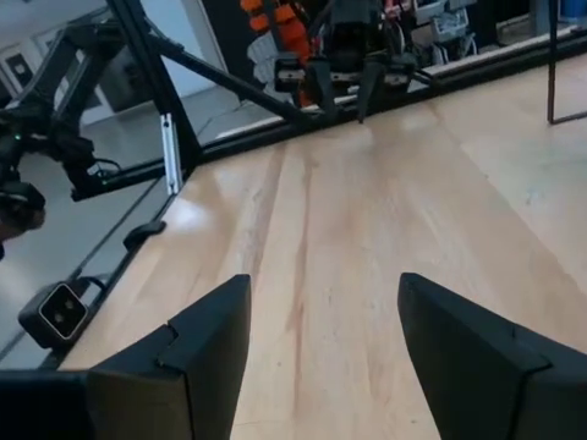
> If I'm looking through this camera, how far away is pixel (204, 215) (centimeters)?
54.8 cm
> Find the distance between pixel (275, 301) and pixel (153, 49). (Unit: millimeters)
527 mm
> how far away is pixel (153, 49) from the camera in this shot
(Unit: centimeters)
66.6 cm
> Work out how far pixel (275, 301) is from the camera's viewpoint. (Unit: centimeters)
34.5 cm
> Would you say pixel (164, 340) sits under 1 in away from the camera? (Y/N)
N
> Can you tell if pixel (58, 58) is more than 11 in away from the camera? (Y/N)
Y
